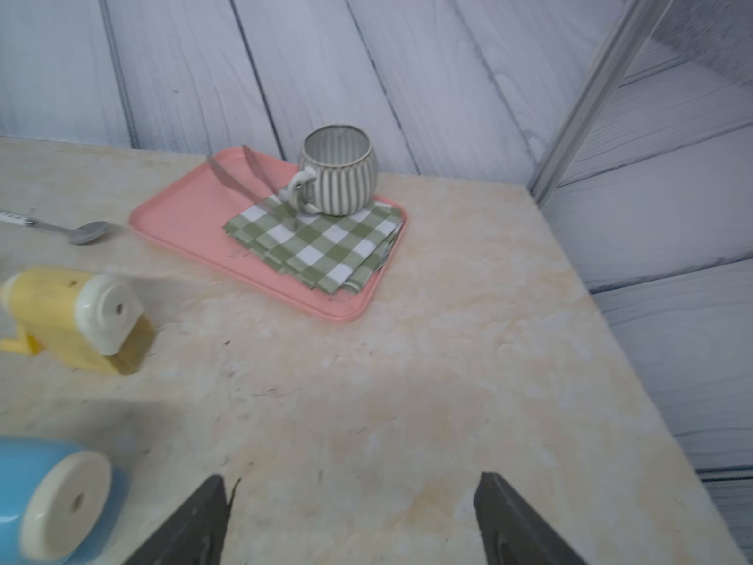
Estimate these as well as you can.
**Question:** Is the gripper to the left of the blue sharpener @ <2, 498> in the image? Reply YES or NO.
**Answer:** NO

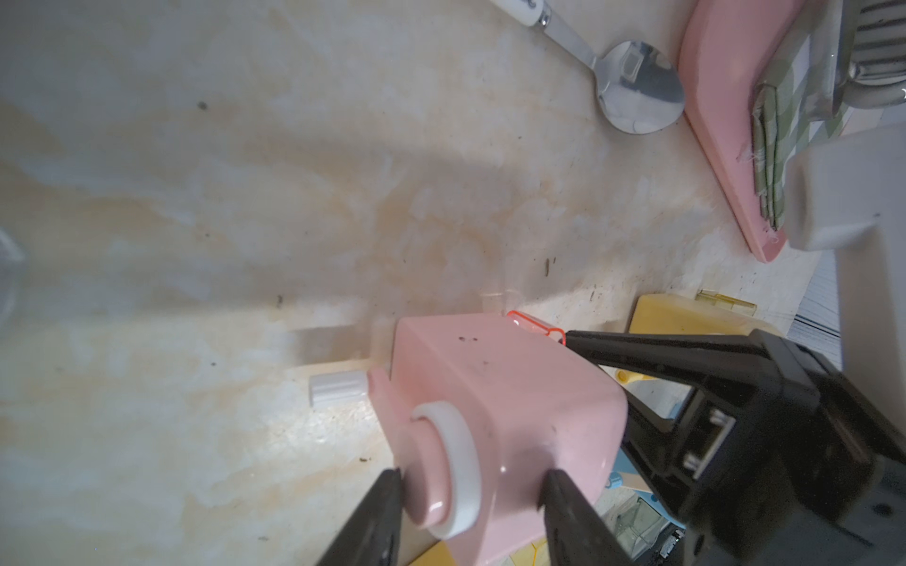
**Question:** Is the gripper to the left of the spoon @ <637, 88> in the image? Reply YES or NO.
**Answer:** YES

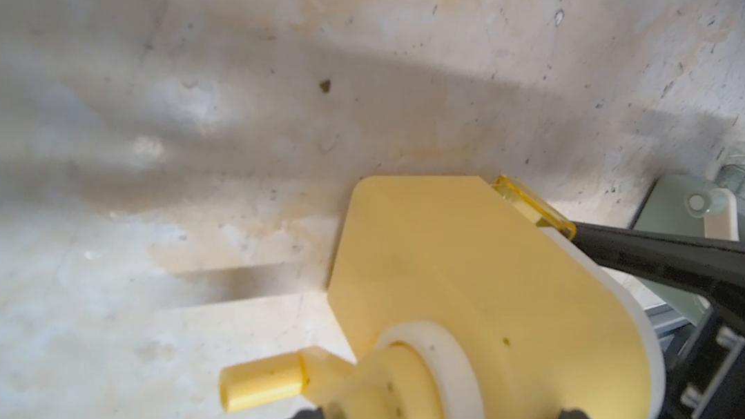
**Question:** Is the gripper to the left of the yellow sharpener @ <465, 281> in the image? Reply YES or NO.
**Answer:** YES

